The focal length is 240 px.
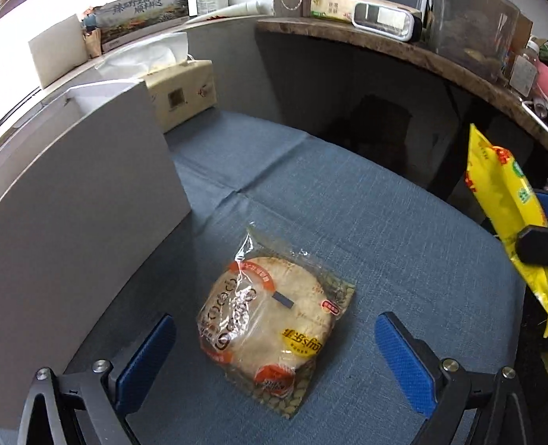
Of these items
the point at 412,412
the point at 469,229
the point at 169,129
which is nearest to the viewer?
the point at 412,412

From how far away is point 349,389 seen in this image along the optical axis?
115 millimetres

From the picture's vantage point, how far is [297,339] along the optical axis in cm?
12.2

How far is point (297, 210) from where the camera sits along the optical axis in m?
0.20

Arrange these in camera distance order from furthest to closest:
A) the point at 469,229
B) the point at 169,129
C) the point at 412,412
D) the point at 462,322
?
1. the point at 169,129
2. the point at 469,229
3. the point at 462,322
4. the point at 412,412

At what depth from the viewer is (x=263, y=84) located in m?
0.57

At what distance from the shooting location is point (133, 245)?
6.14 inches

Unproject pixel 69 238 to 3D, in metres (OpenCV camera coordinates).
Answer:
(-0.120, 0.006, 0.104)

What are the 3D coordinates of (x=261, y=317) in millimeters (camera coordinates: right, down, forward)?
(-7, 53, 127)

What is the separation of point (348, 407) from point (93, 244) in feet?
0.62

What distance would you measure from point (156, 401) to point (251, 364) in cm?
7.5

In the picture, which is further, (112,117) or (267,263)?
(267,263)

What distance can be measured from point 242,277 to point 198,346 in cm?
5.5

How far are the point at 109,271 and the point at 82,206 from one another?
0.06 meters

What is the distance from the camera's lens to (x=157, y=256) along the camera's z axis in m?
0.18

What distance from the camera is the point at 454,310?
13.9 cm

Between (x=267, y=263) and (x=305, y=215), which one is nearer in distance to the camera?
(x=267, y=263)

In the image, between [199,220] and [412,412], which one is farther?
[199,220]

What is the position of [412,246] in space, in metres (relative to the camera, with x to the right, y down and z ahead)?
(0.115, 0.018, 0.177)

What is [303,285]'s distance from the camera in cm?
14.3

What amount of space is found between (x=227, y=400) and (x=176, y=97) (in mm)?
329

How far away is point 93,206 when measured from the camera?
0.373ft

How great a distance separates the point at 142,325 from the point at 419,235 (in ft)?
0.77
